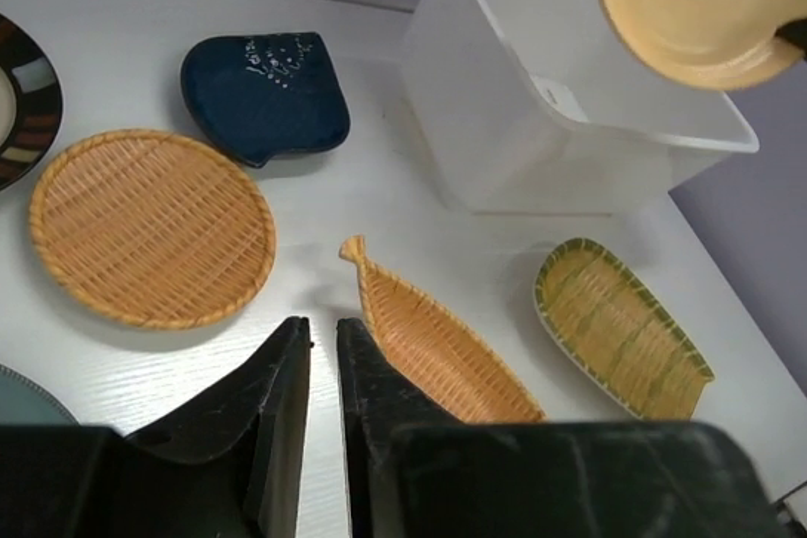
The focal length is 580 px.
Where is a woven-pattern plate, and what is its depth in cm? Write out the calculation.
Pixel: (150, 226)
Endpoints: (43, 175), (262, 284)
Size in the image = √((262 − 43)² + (284 − 175)²) = 245 px
Actual size ≈ 17.2 cm
Depth = focal length × actual size ÷ size in the image = 580 × 17.2 ÷ 245 = 40.7 cm
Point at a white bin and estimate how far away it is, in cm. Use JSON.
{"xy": [544, 119], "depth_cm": 46.1}
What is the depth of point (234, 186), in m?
0.478
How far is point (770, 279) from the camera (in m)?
0.740
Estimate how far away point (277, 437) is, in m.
0.100
